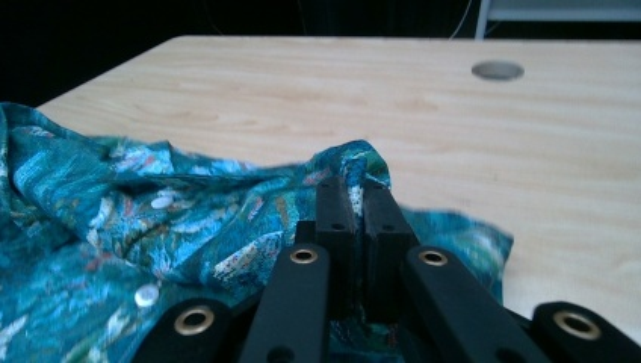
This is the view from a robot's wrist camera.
1. In this picture, how far from the camera is the surface at (366,88)? Tell me briefly.
13.9 inches.
2. Depth reading at the surface at (126,65)? Tell me briefly.
Looks like 21.0 inches.
3. From the camera, how far is the surface at (362,17)? Tell me briefly.
Depth: 70.2 inches.
4. Roughly how far is the surface at (362,17) from the surface at (126,65) in the actual scene? Tell me briefly.
60.4 inches or so.
5. From this vantage point, how far off is the surface at (606,207)? Answer in a sentence.
The camera is 7.6 inches from the surface at (606,207).
6. Give the depth of the surface at (504,155) relative to the camera. Tell me briefly.
9.5 inches from the camera.
7. Could you estimate how far the surface at (570,214) is from the camera? Tell me briefly.
7.7 inches, roughly.
8. how far away is the surface at (516,306) from the camera in this shot
Answer in a sentence.
I'd say 6.2 inches.
